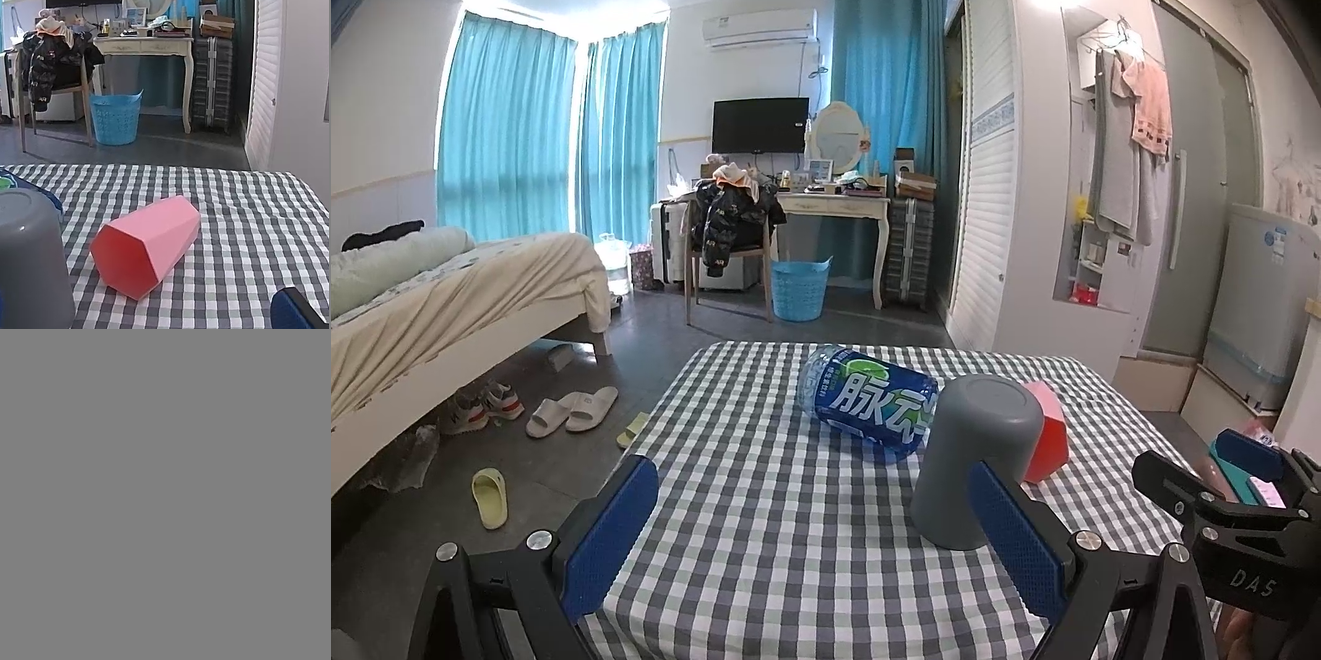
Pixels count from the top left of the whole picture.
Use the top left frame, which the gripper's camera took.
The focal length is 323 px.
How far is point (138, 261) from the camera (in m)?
0.237
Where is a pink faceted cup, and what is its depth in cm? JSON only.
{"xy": [146, 248], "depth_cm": 23.0}
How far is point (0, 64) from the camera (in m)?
2.452
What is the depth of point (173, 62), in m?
2.401
